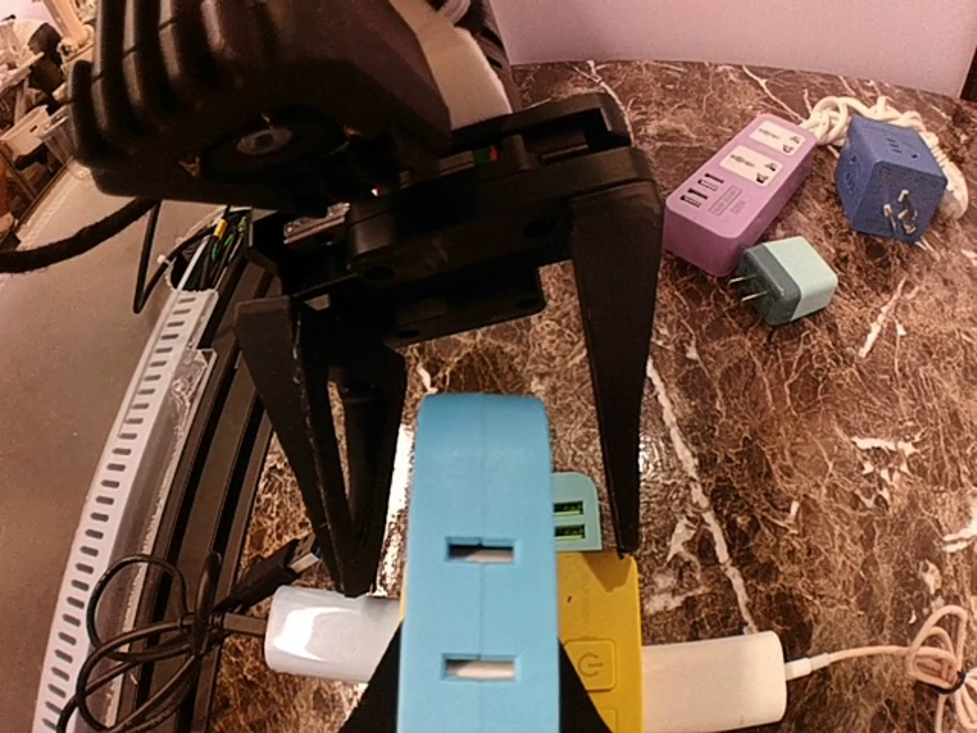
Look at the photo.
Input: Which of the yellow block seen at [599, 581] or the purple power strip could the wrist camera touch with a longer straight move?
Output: The purple power strip
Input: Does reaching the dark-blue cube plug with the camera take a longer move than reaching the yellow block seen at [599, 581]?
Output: Yes
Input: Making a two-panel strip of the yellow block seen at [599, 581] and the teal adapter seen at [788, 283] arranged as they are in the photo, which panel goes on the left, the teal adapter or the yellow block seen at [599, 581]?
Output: The yellow block
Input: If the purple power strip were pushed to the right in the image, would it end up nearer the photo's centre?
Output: No
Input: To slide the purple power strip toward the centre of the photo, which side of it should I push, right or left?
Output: Right
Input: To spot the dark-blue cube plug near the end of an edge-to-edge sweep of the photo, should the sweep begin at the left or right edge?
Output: Left
